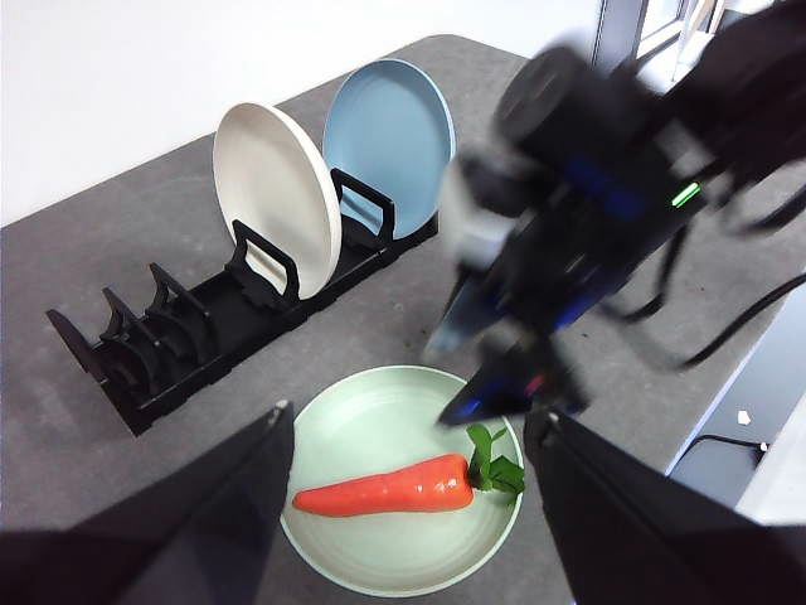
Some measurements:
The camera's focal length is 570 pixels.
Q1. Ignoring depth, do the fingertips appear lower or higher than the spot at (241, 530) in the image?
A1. higher

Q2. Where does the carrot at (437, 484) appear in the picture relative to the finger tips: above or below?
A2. below

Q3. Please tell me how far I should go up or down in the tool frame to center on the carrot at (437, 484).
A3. down: 22.1 centimetres

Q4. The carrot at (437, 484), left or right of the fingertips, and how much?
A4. right: 2.0 centimetres

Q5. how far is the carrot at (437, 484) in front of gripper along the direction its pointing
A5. 25.9 centimetres

